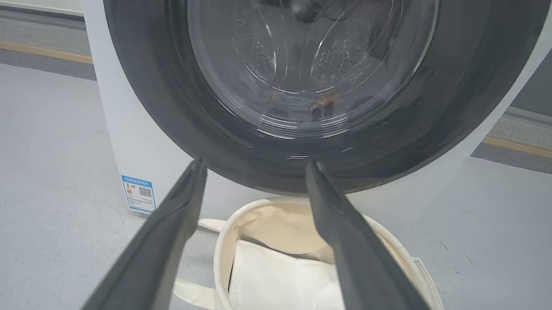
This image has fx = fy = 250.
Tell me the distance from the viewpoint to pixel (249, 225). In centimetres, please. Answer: 47.9 centimetres
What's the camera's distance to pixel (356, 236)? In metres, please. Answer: 0.071 metres
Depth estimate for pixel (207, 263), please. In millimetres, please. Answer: 540 millimetres
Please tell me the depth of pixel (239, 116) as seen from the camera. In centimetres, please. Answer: 42.6 centimetres
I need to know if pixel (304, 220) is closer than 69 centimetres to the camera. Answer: yes
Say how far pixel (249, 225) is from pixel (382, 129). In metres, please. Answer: 0.294 metres
